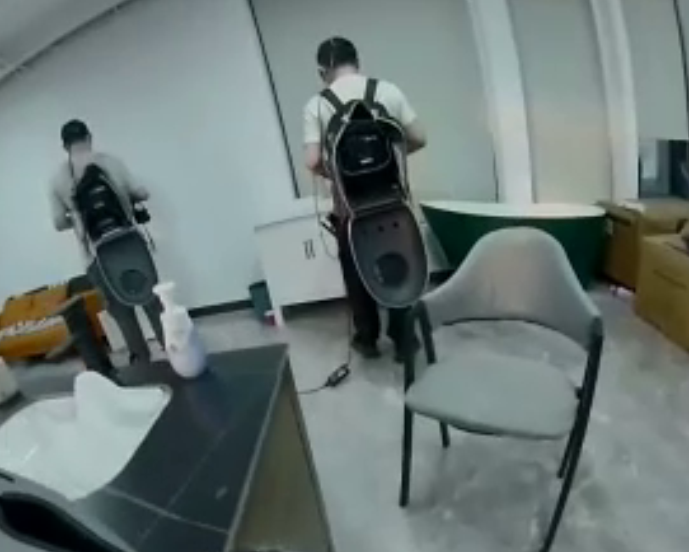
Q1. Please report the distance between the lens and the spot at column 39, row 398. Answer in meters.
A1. ~0.653 meters

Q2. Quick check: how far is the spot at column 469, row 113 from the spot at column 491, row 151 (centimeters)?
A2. ~33.4 centimeters

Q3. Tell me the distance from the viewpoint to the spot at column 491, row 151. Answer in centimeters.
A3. ~305.3 centimeters

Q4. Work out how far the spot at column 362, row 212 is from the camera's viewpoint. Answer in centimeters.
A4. ~173.8 centimeters

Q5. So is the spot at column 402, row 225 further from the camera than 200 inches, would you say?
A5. No

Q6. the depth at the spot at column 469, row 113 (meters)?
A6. ~2.982 meters

